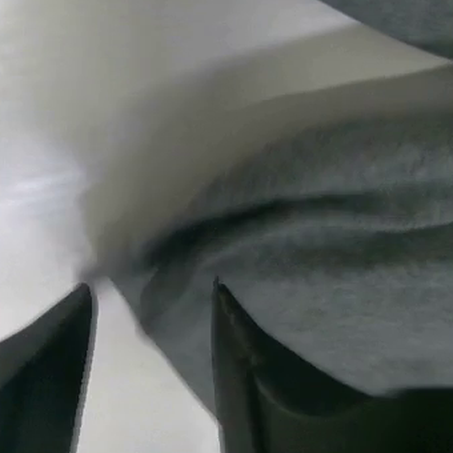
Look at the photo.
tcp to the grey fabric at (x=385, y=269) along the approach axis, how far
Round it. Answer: 2cm
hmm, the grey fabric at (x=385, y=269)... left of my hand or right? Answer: Right
